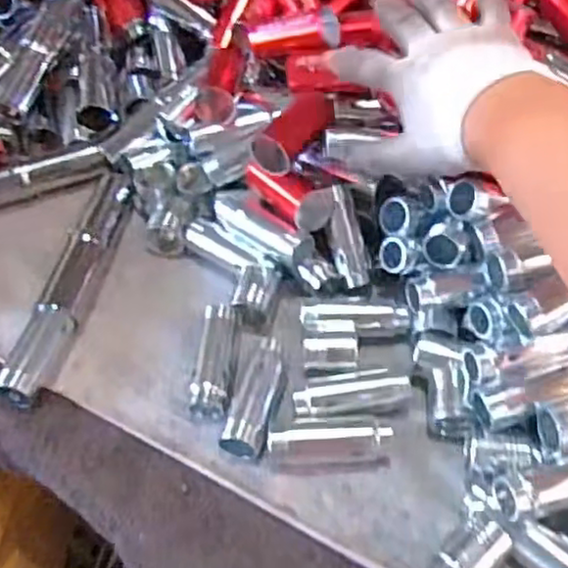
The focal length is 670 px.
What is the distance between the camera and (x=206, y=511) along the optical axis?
1.210ft

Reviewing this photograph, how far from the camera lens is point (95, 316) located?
449 millimetres

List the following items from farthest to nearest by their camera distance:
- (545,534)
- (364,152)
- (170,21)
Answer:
(170,21)
(364,152)
(545,534)

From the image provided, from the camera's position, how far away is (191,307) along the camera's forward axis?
0.454 metres

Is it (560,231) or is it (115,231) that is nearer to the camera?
(560,231)

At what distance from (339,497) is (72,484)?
150mm

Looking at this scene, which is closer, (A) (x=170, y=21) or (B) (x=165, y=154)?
(B) (x=165, y=154)

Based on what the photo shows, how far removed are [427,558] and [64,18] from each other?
49.9 centimetres

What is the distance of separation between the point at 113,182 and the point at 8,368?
0.163 metres

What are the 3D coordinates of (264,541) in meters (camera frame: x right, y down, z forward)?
(-0.009, 0.136, 0.358)

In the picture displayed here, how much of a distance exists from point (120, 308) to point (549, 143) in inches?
11.29

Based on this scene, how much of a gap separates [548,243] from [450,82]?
11.3 centimetres

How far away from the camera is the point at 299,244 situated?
16.99 inches

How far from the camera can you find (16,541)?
0.524 m

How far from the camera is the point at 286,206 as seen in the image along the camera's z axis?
1.471 feet

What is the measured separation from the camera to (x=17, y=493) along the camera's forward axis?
0.521 m

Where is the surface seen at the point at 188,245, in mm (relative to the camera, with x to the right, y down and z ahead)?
(-65, -27, 476)

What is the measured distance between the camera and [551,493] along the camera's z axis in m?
0.340

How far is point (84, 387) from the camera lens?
0.419 metres

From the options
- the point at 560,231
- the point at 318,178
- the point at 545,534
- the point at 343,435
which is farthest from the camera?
the point at 318,178

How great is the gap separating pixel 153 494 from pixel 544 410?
0.217m

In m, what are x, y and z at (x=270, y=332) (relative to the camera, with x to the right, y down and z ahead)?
(-0.007, 0.032, 0.442)

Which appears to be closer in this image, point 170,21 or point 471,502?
point 471,502
